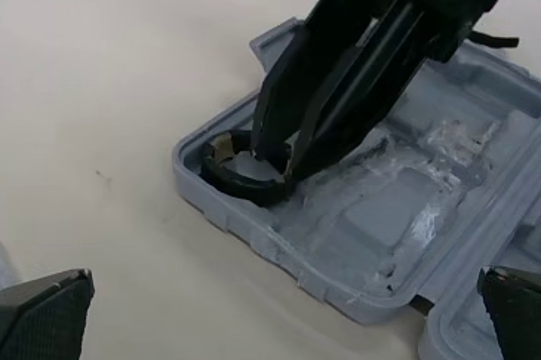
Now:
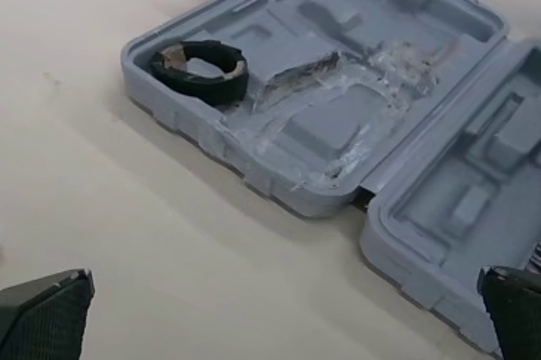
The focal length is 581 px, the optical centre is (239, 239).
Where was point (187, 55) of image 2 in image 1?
[236, 148]
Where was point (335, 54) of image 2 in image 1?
[384, 139]
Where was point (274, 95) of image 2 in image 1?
[325, 188]
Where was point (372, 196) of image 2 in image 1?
[431, 306]
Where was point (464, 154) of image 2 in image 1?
[522, 245]
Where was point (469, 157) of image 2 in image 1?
[527, 248]
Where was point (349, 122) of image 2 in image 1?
[401, 214]
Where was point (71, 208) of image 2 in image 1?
[127, 320]
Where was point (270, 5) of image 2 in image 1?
hidden
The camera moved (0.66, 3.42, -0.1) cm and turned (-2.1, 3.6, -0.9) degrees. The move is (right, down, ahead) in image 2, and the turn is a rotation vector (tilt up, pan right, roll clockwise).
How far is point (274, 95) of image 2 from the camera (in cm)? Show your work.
Match in image 1: (325, 188)
Lens distortion: small
Corrected for the turn = (325, 188) rotated by (2.1, -3.6, 0.9) degrees = (289, 168)
Shift in y = 168 − 95 = 73 px
Pixels from centre = 168 − 239 = -71 px
Depth = (focal length × move down − pixels from centre × move ahead) / shift = (581 × 3.42 − (-71) × (-0.1)) / 73 = (1987.02 − 7.1) / 73 = 1979.92 / 73 = 27.1 cm
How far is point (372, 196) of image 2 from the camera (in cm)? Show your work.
Match in image 1: (431, 306)
Lens distortion: small
Corrected for the turn = (431, 306) rotated by (2.1, -3.6, 0.9) degrees = (390, 286)
Shift in y = 286 − 196 = 90 px
Pixels from centre = 286 − 239 = 47 px
Depth = (focal length × move down − pixels from centre × move ahead) / shift = (581 × 3.42 − 47 × (-0.1)) / 90 = (1987.02 − (-4.7)) / 90 = 1991.72 / 90 = 22.1 cm
